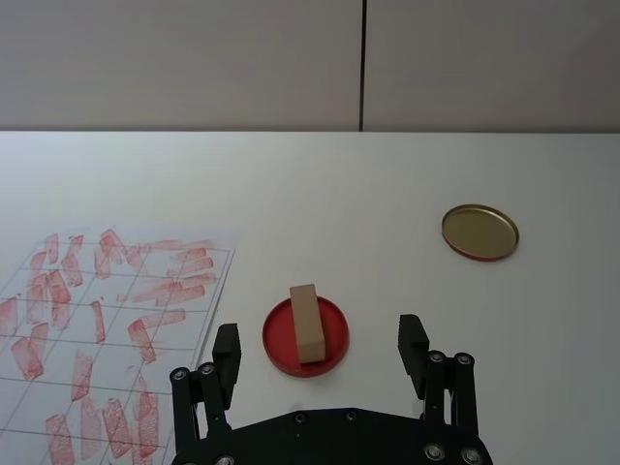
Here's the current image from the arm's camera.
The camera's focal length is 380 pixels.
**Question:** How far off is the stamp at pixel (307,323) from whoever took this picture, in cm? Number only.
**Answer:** 25.2

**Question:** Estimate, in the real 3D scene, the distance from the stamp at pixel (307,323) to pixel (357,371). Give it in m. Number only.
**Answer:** 0.056

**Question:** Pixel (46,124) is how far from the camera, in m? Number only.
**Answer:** 0.489

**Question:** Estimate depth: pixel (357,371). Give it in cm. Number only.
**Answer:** 27.0

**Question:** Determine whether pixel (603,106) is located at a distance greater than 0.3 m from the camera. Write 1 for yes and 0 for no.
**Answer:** 1

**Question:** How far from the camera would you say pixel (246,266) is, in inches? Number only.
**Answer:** 13.1

